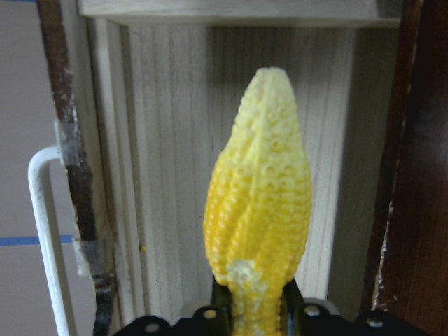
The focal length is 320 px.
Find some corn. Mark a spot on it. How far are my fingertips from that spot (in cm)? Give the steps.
Where the fingertips would meet: at (251, 285), depth ≈ 16.0 cm
Corn: at (259, 199), depth ≈ 11.8 cm
Forward = object depth - fingertip depth = 11.8 - 16.0 = -4.2 cm
Right of the fingertips ≈ 0.0 cm
Down from the fingertips ≈ -4.7 cm
Distance = sqrt(forward^2 + right^2 + down^2) = sqrt((-4.2)^2 + 0.0^2 + (-4.7)^2) = 6.3 cm
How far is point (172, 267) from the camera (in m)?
0.246
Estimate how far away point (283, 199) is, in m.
0.119
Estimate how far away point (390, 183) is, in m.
0.157
